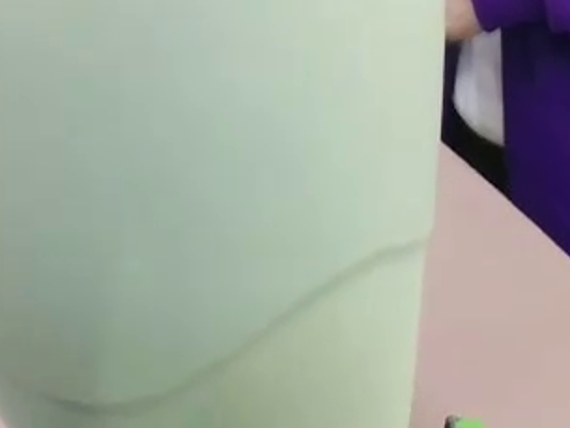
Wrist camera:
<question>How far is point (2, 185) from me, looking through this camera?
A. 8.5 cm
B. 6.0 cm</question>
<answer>B</answer>
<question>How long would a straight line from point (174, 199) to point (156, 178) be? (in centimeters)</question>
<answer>0.3 cm</answer>
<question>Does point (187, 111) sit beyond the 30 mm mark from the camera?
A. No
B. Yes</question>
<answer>B</answer>
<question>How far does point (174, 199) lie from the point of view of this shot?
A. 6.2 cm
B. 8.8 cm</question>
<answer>A</answer>
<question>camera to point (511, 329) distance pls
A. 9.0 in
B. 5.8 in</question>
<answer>A</answer>
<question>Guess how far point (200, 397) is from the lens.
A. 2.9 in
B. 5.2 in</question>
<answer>A</answer>
